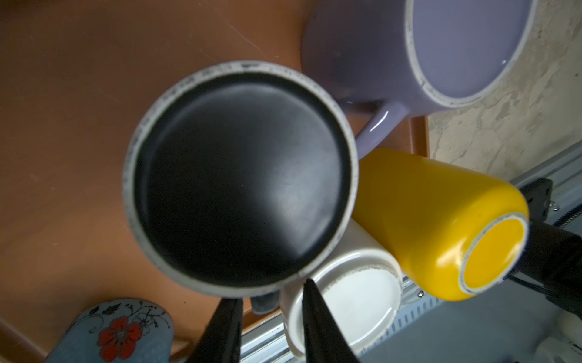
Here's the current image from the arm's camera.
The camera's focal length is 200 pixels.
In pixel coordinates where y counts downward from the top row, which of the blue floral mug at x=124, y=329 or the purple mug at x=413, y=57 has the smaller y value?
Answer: The purple mug.
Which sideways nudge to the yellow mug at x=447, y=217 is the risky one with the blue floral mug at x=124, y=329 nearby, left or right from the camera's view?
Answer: Left.
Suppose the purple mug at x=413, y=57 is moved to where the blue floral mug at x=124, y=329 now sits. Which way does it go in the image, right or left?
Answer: Left.
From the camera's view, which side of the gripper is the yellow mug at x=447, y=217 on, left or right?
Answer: Right.
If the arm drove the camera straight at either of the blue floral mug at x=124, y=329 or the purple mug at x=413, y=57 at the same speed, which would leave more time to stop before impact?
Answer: The blue floral mug.
